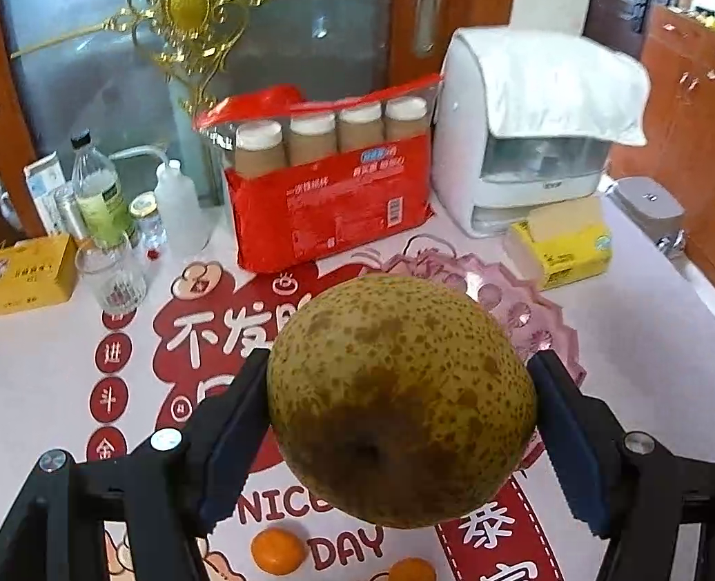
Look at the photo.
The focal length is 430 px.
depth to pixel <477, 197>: 53.1 cm
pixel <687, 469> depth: 6.1 cm
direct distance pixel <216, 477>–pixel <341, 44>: 61.5 cm
